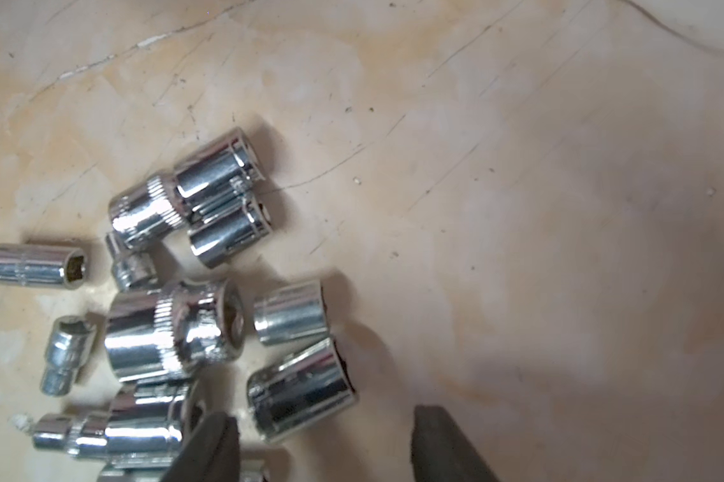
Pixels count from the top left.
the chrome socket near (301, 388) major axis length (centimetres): 3
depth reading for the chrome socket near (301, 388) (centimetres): 11
